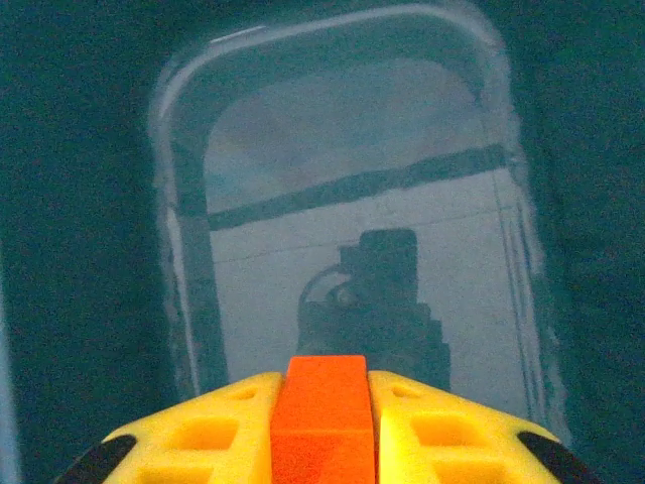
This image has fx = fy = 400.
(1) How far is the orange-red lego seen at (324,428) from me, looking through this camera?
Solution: 7.1 cm
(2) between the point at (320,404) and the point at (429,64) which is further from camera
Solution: The point at (429,64)
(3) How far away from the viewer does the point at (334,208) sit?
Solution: 14.8 cm
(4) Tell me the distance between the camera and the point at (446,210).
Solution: 14.2 cm
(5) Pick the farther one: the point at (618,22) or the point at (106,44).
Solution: The point at (106,44)
